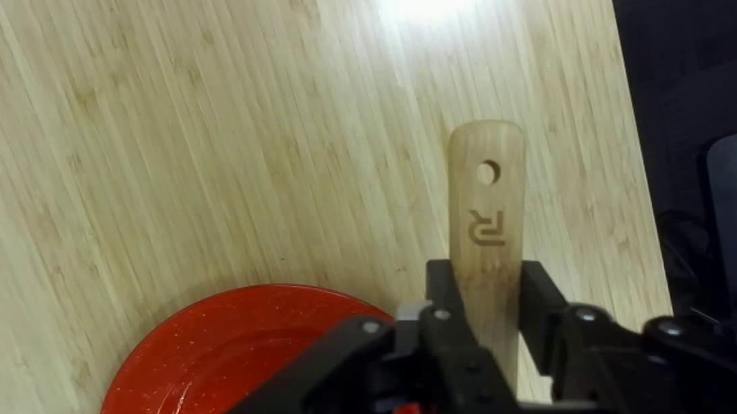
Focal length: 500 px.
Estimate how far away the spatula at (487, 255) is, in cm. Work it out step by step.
True size ≈ 2.3 cm
Edges: (450, 257), (522, 255)
Size in the image = sqrt((522 - 450)^2 + (257 - 255)^2) = 72 px
Distance from the camera = focal length * true size / size in the image = 500 * 2.3 / 72 = 16.0 cm
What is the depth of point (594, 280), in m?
0.362
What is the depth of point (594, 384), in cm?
9.6
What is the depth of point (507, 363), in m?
0.099
